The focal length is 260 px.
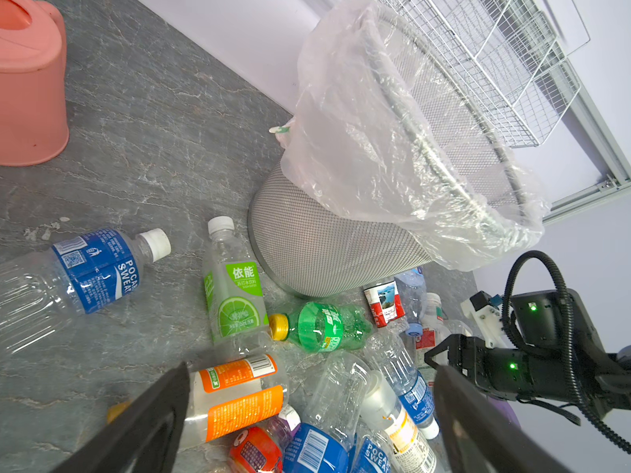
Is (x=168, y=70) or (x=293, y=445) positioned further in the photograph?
(x=168, y=70)

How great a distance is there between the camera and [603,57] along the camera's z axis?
0.508m

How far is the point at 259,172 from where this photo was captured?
46.7 centimetres

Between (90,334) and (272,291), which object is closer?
(90,334)

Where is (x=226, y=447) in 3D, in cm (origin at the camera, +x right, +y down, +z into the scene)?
(-9.5, 21.0, 28.0)

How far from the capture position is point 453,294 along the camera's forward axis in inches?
29.19

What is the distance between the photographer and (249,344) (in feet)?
0.923

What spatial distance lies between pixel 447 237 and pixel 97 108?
435 mm

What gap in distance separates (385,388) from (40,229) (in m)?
0.446

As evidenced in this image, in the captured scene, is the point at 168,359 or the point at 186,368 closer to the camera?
the point at 186,368

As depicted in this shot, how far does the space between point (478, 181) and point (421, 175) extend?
225mm

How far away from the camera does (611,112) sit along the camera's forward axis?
1.924ft

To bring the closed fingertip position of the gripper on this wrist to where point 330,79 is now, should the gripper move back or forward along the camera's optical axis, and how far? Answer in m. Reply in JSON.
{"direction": "forward", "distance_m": 0.104}

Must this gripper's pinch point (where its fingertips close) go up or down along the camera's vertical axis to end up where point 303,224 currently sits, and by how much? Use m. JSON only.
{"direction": "up", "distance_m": 0.062}

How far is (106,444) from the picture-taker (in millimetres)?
60

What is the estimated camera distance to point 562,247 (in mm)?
755

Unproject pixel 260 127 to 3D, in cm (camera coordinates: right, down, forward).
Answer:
(-11.1, -20.2, 51.7)

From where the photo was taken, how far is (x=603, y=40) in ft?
1.597

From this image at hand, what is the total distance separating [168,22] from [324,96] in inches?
19.49

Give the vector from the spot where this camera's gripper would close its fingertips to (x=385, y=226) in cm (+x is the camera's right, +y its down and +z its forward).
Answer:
(7.0, -5.8, 16.0)

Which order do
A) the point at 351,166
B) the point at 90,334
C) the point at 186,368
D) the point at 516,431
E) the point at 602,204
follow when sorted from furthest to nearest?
the point at 602,204 → the point at 90,334 → the point at 351,166 → the point at 186,368 → the point at 516,431

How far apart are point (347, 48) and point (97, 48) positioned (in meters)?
0.393

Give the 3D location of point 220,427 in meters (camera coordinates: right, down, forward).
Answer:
(-0.087, 0.162, 0.239)

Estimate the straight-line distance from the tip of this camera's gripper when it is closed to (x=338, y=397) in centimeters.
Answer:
32.4

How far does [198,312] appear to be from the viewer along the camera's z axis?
1.027 feet

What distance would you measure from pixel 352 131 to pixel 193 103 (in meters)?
0.361

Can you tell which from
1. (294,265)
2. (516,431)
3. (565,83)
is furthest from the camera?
(565,83)
